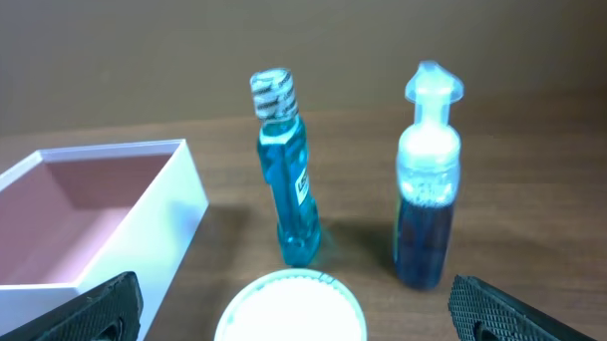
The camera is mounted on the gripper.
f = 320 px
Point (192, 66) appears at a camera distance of 57.8 cm.
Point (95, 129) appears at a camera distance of 67.0 cm.
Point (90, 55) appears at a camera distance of 58.2 cm.
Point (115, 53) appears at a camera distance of 57.5 cm.
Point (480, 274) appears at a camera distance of 27.5 cm.
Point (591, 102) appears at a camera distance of 50.4 cm.
